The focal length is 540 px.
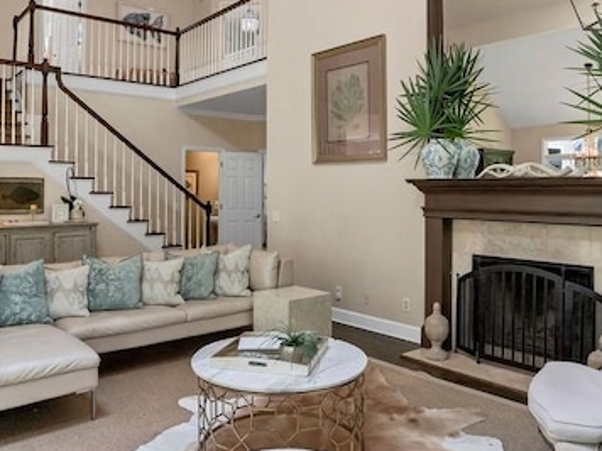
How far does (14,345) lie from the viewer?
3.12 m

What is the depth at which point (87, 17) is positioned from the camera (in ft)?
25.8

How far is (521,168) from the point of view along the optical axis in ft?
12.6

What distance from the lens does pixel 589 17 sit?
3.56 m

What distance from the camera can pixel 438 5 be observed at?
4416mm

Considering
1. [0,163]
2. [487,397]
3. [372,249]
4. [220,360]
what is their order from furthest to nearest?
[0,163], [372,249], [487,397], [220,360]

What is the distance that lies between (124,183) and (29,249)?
1712 mm

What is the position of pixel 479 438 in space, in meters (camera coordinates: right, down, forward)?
(0.96, 1.13, 2.98)

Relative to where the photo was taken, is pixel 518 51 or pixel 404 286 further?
pixel 404 286

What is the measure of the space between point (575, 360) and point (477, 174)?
1461mm

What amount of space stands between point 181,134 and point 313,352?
276 inches

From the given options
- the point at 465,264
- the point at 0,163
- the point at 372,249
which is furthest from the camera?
the point at 0,163

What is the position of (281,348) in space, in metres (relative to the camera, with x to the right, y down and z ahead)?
(-0.10, 0.63, 2.85)

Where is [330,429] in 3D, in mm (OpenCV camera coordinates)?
(160, 1096, 2998)

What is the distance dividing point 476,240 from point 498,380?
3.54 feet

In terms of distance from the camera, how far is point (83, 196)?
7.35 metres

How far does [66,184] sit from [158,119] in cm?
217

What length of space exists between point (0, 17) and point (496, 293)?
8.59 metres

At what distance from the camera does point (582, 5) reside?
361 cm

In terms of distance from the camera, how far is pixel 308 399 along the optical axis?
3.41 meters

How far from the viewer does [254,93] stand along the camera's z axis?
25.2 feet

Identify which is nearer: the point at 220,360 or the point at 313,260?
the point at 220,360
